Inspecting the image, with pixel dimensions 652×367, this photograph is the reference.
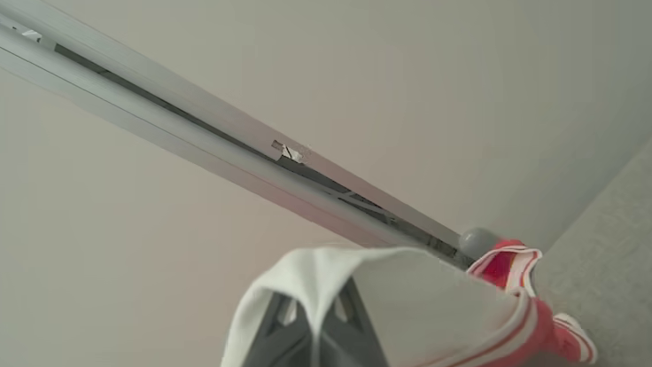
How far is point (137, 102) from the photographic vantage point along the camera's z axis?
443 millimetres

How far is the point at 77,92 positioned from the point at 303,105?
8.75 inches

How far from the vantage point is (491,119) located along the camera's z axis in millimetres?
471

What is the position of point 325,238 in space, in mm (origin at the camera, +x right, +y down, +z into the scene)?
(-1, 66, 514)

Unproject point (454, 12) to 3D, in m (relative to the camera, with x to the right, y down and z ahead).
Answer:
(0.122, -0.163, 0.426)

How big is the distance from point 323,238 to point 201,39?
0.832ft

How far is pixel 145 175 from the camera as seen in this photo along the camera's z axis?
46.0cm

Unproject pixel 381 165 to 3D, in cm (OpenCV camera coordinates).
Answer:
(6.1, -2.0, 49.1)

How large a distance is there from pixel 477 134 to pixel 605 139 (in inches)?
5.59

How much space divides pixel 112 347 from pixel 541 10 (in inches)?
24.32

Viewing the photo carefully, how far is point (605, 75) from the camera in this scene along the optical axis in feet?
1.49

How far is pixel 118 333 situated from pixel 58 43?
13.66 inches

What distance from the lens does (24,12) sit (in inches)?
15.02

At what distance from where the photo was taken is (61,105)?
16.39 inches

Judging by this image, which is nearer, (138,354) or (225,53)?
(225,53)

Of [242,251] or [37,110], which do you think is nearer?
[37,110]

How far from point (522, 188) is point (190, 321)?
17.00 inches

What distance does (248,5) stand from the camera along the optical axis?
1.375 ft

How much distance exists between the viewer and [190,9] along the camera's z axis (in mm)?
419

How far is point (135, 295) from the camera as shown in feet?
1.70
